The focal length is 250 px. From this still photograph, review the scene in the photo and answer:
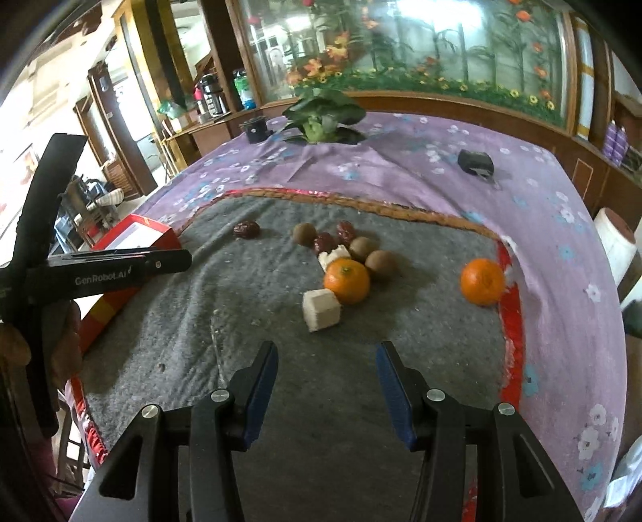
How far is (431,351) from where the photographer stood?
0.147 metres

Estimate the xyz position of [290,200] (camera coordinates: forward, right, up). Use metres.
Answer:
(0.281, -0.039, 0.101)

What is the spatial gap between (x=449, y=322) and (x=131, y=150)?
4.114 m

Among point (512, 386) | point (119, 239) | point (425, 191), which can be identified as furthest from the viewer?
point (119, 239)

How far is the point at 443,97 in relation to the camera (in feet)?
2.667

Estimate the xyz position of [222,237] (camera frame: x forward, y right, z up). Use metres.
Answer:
(0.260, -0.114, 0.054)

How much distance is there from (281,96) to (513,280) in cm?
159.2

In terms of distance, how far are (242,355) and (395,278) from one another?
0.427 ft

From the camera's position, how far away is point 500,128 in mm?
770

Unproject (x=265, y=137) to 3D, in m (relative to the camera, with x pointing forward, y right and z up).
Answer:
(0.527, -0.145, 0.371)

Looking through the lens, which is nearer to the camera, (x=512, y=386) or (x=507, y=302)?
(x=512, y=386)

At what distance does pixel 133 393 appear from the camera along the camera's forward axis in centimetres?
15.8

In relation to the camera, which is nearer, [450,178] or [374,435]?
[374,435]

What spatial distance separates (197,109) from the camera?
4.757 feet

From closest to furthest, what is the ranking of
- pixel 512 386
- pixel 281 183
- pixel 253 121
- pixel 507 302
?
pixel 512 386 → pixel 507 302 → pixel 281 183 → pixel 253 121

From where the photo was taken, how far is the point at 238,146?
54.6 cm

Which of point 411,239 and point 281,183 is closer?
point 411,239

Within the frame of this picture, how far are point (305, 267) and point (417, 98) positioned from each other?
1182mm

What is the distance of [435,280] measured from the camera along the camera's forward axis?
179mm

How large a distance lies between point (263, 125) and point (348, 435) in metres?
0.639

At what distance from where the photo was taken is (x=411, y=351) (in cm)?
15.0

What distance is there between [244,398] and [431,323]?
13.3 cm

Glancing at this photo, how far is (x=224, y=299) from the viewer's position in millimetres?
206
